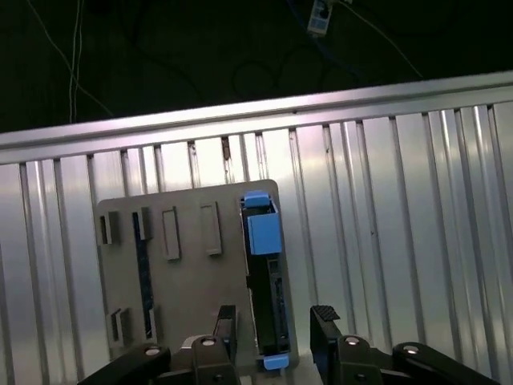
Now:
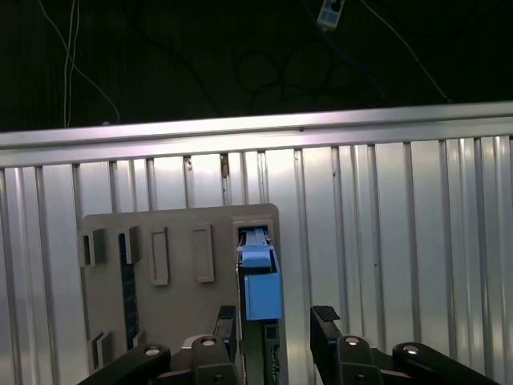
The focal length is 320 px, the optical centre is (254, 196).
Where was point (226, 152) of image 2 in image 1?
[226, 136]
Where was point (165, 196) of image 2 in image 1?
[172, 180]
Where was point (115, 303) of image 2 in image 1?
[130, 280]
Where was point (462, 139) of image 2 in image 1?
[443, 111]
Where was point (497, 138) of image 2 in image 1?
[475, 109]
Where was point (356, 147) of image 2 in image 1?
[345, 124]
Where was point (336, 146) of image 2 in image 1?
[327, 124]
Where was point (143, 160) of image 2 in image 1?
[151, 148]
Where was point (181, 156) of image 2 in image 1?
[186, 141]
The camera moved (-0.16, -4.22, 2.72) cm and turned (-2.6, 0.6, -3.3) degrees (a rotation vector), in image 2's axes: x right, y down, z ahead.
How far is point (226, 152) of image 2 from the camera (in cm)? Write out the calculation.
In image 1: (226, 136)
Lens distortion: small
With the camera's turn undone = (226, 136) rotated by (2.6, -0.6, 3.3) degrees = (226, 119)
Disparity in y = 119 - 152 = -33 px
Pixels from centre = 119 - 196 = -77 px
Depth = (focal length · move down - pixels from centre · move ahead) / disparity = (320 · (-4.22) - (-77) · 2.72) / (-33) = (-1350.4 - (-209.44)) / (-33) = -1140.96 / (-33) = 34.6 cm
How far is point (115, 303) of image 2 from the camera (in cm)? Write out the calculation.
In image 1: (130, 280)
Lens distortion: small
With the camera's turn undone = (130, 280) rotated by (2.6, -0.6, 3.3) degrees = (123, 258)
Disparity in y = 258 - 303 = -45 px
Pixels from centre = 258 - 196 = 62 px
Depth = (focal length · move down - pixels from centre · move ahead) / disparity = (320 · (-4.22) - 62 · 2.72) / (-45) = (-1350.4 - 168.64) / (-45) = -1519.04 / (-45) = 33.8 cm
